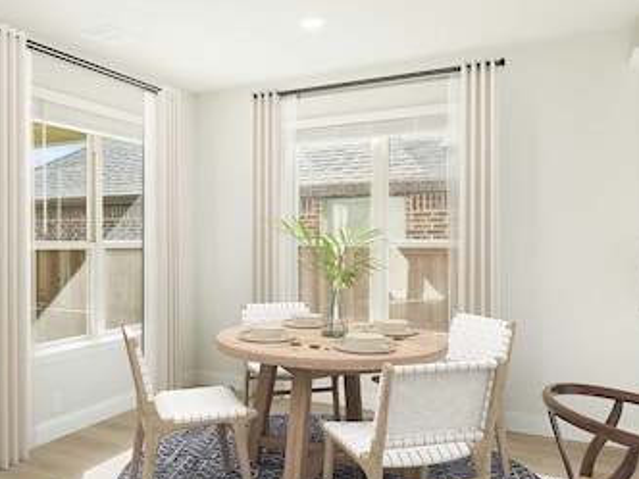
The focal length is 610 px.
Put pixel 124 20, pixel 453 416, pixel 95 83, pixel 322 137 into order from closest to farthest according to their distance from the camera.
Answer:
pixel 453 416 → pixel 124 20 → pixel 95 83 → pixel 322 137

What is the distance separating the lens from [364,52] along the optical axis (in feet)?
15.2

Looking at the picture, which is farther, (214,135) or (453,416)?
(214,135)

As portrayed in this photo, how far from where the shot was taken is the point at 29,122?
3512 mm

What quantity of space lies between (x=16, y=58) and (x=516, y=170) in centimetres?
347

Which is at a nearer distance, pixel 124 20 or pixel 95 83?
pixel 124 20

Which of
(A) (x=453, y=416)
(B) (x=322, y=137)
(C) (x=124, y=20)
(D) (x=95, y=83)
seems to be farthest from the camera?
(B) (x=322, y=137)

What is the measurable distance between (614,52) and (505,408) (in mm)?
2507

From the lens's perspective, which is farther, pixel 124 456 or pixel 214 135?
pixel 214 135

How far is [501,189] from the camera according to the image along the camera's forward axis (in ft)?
15.4

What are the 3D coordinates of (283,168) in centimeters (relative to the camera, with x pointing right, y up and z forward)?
(-33, 61, 524)

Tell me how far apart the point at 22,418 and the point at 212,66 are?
2.95 metres

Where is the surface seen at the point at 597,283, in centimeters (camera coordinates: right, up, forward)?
(180, -29, 450)

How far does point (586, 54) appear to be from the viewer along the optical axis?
176 inches

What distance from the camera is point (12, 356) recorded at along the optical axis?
3345mm

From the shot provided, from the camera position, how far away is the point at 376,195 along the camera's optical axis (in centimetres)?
505

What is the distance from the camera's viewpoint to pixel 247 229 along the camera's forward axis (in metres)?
5.45

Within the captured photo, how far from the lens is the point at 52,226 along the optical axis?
4016 mm

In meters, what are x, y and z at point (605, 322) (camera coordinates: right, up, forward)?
(1.84, -0.55, 4.49)

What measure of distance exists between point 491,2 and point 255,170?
226 centimetres

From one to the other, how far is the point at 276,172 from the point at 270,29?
148cm

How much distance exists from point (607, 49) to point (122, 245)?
12.1 ft

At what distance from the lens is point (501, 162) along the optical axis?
4.70m
